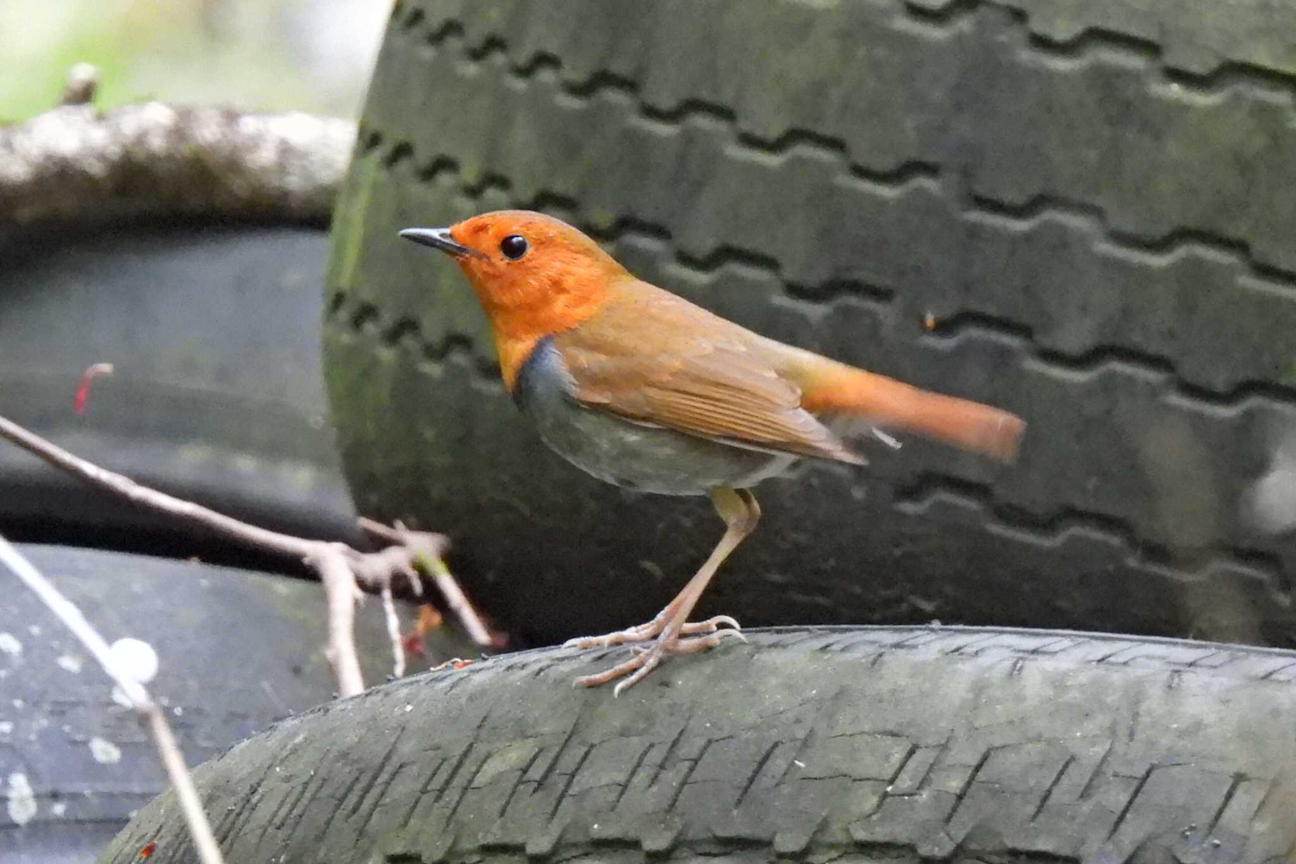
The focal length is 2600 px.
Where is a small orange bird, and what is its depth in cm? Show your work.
Pixel: (670, 397)
Endpoints: (406, 236), (1007, 459)
Span in pixels = √((1007 − 406)² + (459 − 236)²) = 641 px
Actual span ≈ 13.8 cm
Distance = focal length × actual span ÷ span in pixels = 2600 × 13.8 ÷ 641 = 56.0 cm
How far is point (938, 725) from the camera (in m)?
0.453
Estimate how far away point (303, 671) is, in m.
0.673
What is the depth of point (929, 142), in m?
0.566
